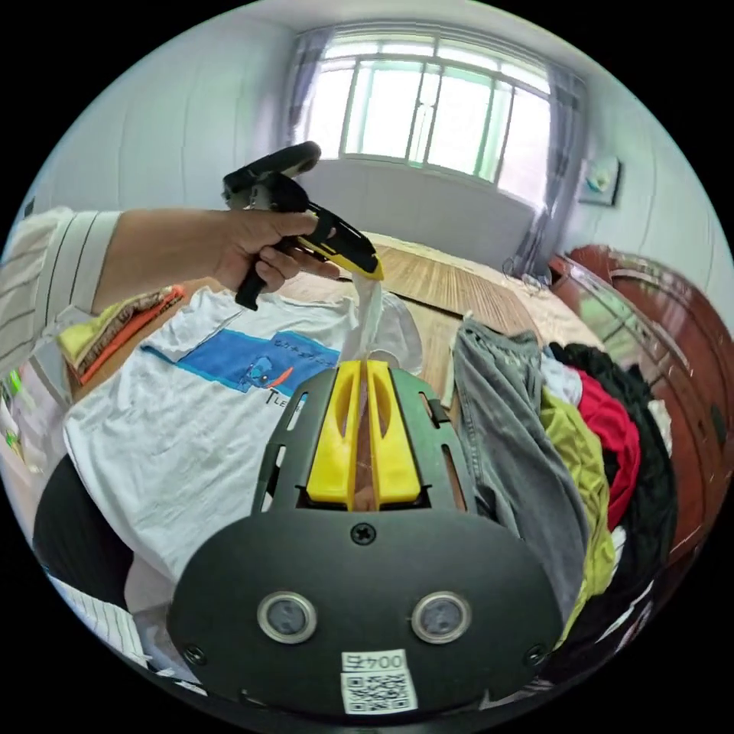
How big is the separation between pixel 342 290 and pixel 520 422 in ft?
1.885

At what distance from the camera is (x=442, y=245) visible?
73.66 inches

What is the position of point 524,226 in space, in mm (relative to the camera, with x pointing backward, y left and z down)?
(-1429, -1494, -1399)

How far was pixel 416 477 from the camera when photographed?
2.50 inches

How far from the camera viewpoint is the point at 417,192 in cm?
159.2

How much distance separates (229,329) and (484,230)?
2.263 meters

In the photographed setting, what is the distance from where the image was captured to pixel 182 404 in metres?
0.271

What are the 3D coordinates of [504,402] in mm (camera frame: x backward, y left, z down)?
(-295, -212, 47)

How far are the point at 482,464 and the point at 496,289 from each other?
1077 mm

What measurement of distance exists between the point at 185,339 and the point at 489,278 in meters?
1.439

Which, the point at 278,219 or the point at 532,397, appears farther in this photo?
the point at 532,397

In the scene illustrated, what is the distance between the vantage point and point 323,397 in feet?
0.302

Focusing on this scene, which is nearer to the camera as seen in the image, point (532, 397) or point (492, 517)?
point (492, 517)

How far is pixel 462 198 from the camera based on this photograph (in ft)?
4.895

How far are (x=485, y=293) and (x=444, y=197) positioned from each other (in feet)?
4.761

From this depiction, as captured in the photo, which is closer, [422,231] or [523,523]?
[523,523]

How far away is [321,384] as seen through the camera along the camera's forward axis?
0.327 feet

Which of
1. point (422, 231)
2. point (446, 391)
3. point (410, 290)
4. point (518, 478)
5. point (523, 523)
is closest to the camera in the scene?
point (523, 523)

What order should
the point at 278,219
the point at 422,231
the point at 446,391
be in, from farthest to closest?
the point at 422,231, the point at 446,391, the point at 278,219

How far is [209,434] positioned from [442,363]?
468mm

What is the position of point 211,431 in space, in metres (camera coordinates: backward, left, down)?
(-0.257, 0.233, 0.087)

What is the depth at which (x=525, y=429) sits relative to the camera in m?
0.250

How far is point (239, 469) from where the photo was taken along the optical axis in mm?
237
